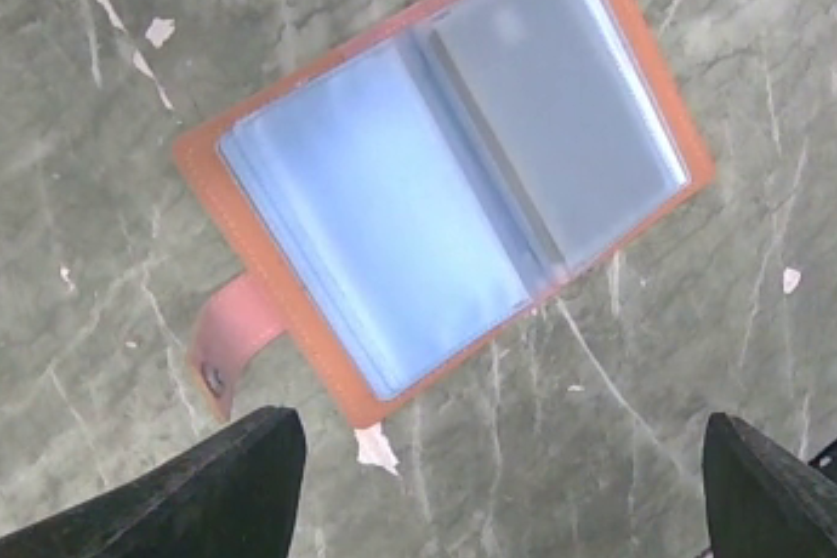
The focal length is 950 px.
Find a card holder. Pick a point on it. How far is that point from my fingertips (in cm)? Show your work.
Where the fingertips would meet: at (546, 436), depth ≈ 14.9 cm
Card holder: at (413, 190), depth ≈ 29.4 cm
Forward = object depth - fingertip depth = 29.4 - 14.9 = 14.5 cm
Right of the fingertips ≈ -4.0 cm
Down from the fingertips ≈ -5.8 cm
Straight-line distance = √(forward² + right² + down²) = √(14.5² + (-4.0)² + (-5.8)²) = 16.1 cm
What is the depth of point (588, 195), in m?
0.318
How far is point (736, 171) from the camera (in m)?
0.361
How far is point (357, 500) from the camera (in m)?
0.308
